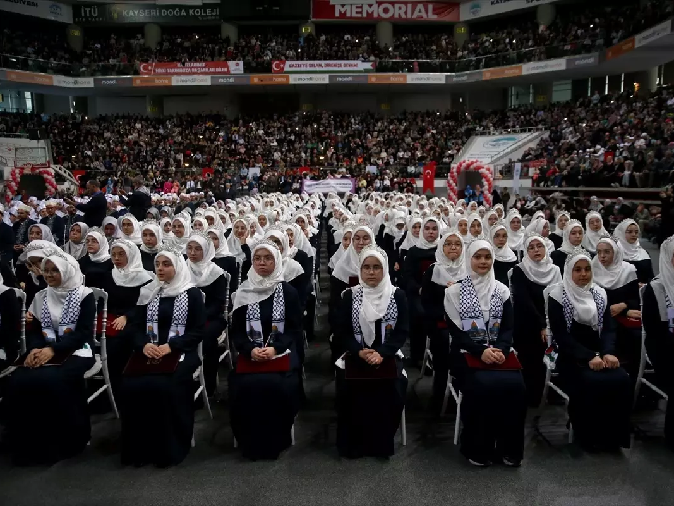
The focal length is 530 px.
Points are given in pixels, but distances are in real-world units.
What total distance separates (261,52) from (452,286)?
28.9 m

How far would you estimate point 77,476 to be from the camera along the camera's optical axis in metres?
3.41

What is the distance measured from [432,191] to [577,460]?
69.4ft

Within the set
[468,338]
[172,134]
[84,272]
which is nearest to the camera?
[468,338]

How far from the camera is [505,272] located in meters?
5.81

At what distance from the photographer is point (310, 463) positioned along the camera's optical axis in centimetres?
355

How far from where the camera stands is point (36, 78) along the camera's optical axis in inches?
1019

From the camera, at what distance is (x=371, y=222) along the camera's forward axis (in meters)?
10.7

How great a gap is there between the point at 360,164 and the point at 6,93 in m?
20.7

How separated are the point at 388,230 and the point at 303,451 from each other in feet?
18.2

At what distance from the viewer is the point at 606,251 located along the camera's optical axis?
4666mm

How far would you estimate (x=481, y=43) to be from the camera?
29.0 meters

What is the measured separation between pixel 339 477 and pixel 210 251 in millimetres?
2531

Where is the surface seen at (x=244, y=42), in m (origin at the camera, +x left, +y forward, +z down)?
(5.28, 30.18, -12.03)

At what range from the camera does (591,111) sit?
73.6 feet

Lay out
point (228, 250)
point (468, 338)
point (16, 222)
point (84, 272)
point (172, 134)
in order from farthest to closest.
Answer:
point (172, 134)
point (16, 222)
point (228, 250)
point (84, 272)
point (468, 338)

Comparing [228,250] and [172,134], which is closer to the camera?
[228,250]

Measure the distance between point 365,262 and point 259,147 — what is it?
25.3 metres

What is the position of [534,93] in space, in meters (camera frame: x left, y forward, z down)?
(-11.68, 31.21, -9.45)

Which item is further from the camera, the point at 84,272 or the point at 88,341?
the point at 84,272

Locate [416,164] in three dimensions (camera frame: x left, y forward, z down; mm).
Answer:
(-3974, 26279, -4427)

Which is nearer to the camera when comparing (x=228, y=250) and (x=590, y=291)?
(x=590, y=291)

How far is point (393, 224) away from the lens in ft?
29.0
